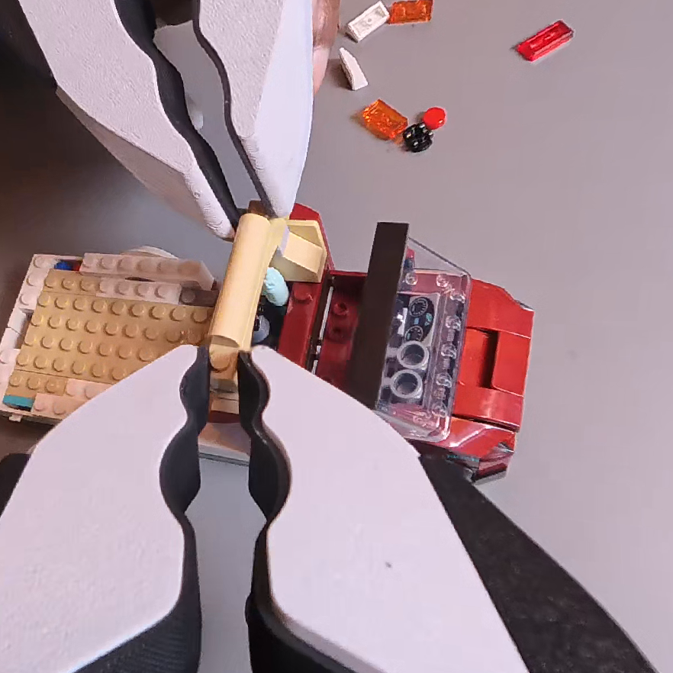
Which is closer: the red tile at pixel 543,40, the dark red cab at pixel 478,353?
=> The dark red cab
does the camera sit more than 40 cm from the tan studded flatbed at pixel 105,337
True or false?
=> False
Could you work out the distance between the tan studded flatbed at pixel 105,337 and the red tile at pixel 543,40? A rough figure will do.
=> Approx. 19 cm
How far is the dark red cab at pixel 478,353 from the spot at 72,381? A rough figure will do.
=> Approx. 13 cm
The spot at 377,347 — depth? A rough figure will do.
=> Approx. 15 cm
